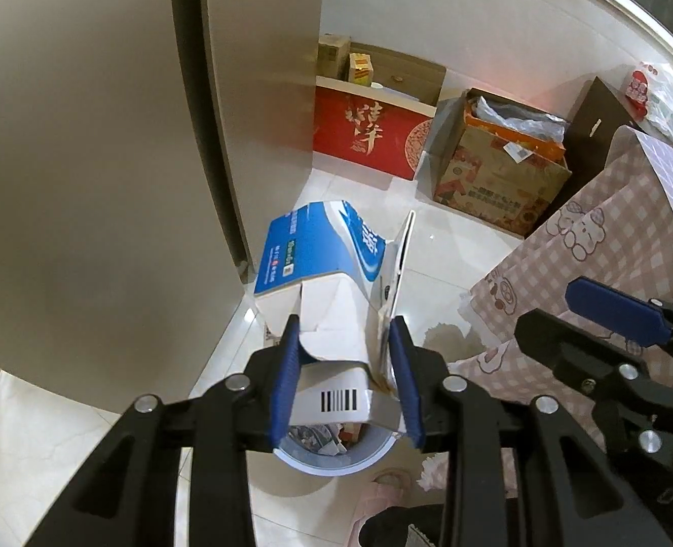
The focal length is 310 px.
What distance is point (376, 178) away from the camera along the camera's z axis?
1.091 m

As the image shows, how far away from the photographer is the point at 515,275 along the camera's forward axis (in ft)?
1.235

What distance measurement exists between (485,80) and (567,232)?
34.69 inches

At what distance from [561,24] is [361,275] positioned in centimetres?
112.8

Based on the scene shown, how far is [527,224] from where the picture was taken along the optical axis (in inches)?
37.86

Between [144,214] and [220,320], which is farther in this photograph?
[220,320]

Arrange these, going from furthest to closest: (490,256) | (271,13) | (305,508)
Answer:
(490,256) → (305,508) → (271,13)

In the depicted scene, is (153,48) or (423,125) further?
(423,125)

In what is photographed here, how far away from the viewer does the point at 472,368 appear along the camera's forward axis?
362mm

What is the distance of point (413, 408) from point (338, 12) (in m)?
1.208

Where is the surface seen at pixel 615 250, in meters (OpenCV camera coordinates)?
(0.284, -0.016, 0.223)

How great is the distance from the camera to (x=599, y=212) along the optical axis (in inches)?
9.36

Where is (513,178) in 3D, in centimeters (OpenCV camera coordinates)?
(56.6, -29.4, 84.8)

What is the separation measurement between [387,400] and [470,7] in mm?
1115

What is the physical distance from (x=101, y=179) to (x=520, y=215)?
114.2cm

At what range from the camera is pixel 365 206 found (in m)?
1.019

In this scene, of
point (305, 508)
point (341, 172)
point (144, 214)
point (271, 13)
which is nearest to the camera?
point (144, 214)

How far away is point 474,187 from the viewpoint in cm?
94.4

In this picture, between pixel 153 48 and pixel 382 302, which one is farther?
pixel 153 48

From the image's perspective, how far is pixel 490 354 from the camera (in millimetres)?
341

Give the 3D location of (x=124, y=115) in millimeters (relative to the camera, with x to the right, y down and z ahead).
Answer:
(-229, -161, 244)

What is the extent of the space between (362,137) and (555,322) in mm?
1036

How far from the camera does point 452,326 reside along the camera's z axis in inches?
32.82
